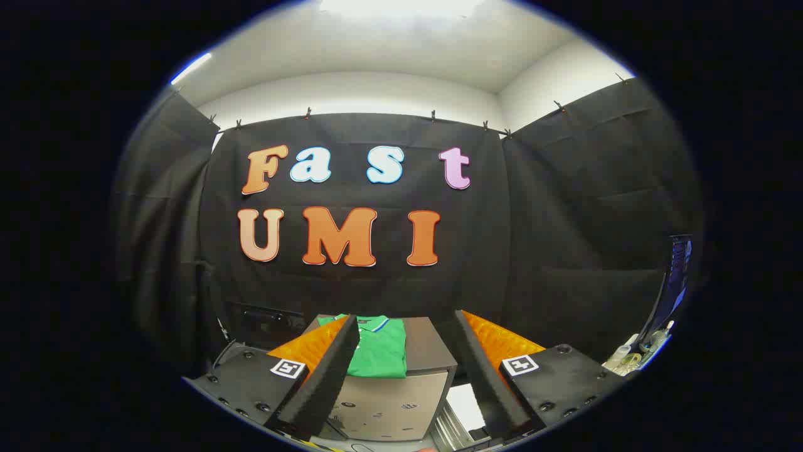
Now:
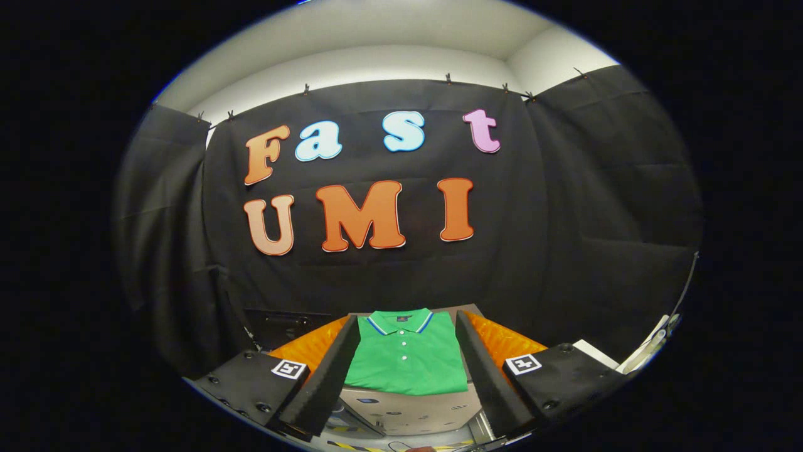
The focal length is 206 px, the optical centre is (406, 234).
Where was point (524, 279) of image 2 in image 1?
[485, 304]
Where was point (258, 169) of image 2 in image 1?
[256, 181]
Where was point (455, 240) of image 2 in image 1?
[420, 265]
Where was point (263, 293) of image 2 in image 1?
[243, 295]
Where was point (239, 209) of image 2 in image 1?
[233, 214]
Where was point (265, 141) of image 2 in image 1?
[265, 157]
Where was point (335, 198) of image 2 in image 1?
[319, 218]
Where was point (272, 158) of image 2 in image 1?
[269, 174]
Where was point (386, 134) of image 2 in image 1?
[370, 166]
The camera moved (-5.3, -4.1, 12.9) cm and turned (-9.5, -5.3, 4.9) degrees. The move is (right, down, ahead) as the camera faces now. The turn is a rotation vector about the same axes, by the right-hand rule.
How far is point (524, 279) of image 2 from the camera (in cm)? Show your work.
In image 1: (485, 304)
Lens distortion: too large to triangulate
Estimated depth ≈ 104.3 cm
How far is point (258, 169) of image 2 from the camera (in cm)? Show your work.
In image 1: (256, 181)
Lens distortion: too large to triangulate
Estimated depth ≈ 84.5 cm
